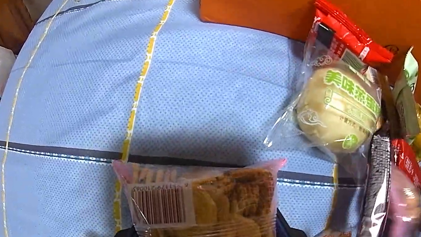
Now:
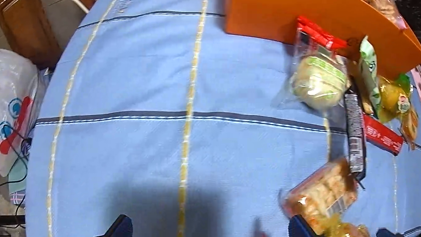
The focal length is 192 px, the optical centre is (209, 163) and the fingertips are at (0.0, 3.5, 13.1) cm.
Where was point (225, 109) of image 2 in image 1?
[178, 152]
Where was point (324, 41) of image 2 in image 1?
[356, 45]
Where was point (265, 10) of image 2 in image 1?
out of view
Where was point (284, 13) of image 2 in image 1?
out of view
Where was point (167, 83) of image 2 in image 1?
[103, 105]
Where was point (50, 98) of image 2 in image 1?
[1, 116]
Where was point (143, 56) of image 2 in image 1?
[85, 63]
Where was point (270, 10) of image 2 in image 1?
out of view
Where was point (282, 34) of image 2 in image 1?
[288, 25]
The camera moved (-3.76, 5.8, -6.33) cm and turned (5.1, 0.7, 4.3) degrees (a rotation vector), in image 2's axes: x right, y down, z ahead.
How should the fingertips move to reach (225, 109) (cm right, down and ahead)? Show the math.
In image 1: (178, 152)
Lens distortion: small
Corrected for the turn = (178, 152) rotated by (-5.1, -0.7, -4.3) degrees = (176, 172)
Parallax in y = 172 - 109 = 63 px
Pixels from centre = 172 - 163 = 9 px
Depth = (focal length · move down - pixels from centre · move ahead) / parallax = (192 · 5.8 - 9 · (-6.33)) / 63 = (1113.6 - (-56.97)) / 63 = 1170.57 / 63 = 18.6 cm
Right of the camera = (x - centre x) · depth / focal length = (225 - 209) · 18.6 / 192 = 1.6 cm
Down from the camera = (y - centre y) · depth / focal length = (109 - 163) · 18.6 / 192 = -5.2 cm
Offset = (right, down, depth) - fingertips = (1.6, -5.2, 18.6) - (0.0, 3.5, 13.1) = (1.6, -8.7, 5.5) cm
If I closed now, would that point be between the fingertips? no
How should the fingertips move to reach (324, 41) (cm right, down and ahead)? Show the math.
In image 1: (356, 45)
Lens distortion: too large to triangulate
Estimated depth ≈ 15.0 cm
Right of the camera ≈ 12.7 cm
Down from the camera ≈ -13.4 cm
Offset = (right, down, depth) - fingertips = (12.7, -13.4, 15.0) - (0.0, 3.5, 13.1) = (12.7, -16.9, 1.9) cm
If I closed now, would that point be between the fingertips? no
